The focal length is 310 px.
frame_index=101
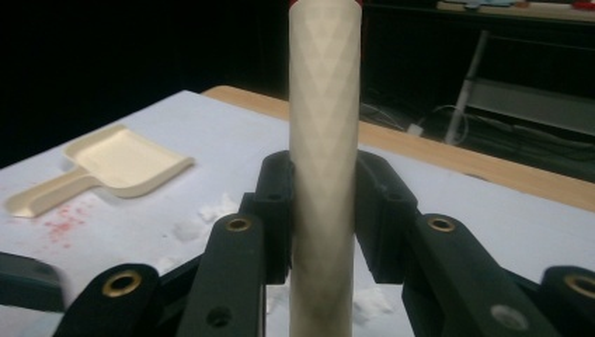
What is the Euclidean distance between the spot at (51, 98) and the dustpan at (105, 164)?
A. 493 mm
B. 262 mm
A
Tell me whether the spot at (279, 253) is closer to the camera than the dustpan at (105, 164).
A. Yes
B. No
A
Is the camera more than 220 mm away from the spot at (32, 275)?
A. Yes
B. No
B
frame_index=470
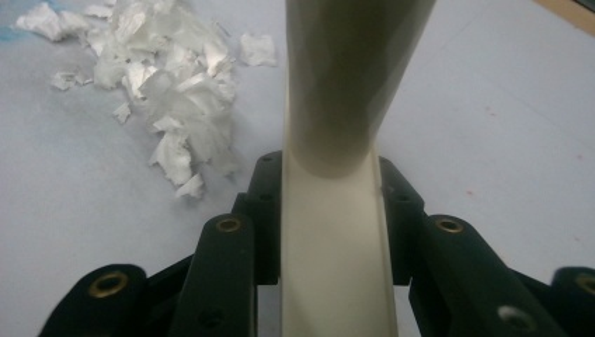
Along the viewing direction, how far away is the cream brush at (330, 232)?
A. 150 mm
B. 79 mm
B
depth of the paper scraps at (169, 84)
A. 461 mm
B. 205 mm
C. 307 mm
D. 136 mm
B
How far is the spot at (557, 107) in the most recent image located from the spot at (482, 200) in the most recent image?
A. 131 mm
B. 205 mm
A
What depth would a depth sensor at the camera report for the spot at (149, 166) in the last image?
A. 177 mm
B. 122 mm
A
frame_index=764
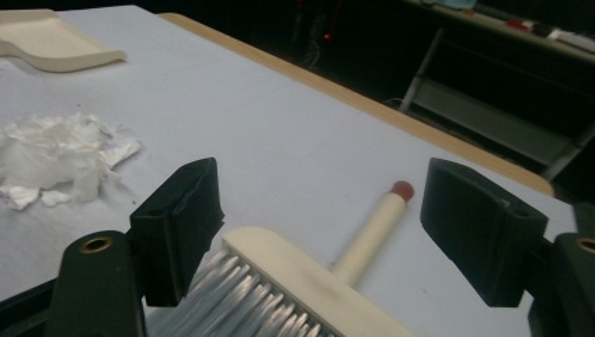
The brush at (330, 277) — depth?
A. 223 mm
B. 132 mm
A
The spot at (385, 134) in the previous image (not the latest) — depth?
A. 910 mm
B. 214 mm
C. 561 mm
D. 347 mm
B
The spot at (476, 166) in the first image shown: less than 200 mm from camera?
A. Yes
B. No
B
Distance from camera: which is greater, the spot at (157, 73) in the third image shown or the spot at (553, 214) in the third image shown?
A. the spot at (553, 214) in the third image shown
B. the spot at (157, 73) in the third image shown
B
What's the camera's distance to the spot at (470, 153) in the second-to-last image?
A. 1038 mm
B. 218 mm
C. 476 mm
B
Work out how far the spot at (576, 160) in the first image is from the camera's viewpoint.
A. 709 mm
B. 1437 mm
B
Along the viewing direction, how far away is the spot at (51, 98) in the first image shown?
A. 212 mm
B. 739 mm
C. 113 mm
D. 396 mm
B
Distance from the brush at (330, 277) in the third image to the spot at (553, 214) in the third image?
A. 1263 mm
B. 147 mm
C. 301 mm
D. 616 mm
C
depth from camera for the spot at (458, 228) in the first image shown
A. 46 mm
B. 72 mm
B
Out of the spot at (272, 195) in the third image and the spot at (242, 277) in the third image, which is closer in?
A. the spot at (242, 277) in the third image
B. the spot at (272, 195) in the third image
A
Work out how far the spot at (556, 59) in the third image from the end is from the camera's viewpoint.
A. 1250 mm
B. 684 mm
A
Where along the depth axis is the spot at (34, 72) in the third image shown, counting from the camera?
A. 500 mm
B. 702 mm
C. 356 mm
C
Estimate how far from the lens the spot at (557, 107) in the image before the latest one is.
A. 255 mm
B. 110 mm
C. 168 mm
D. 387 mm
A
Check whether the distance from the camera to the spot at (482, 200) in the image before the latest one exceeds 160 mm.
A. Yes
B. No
A
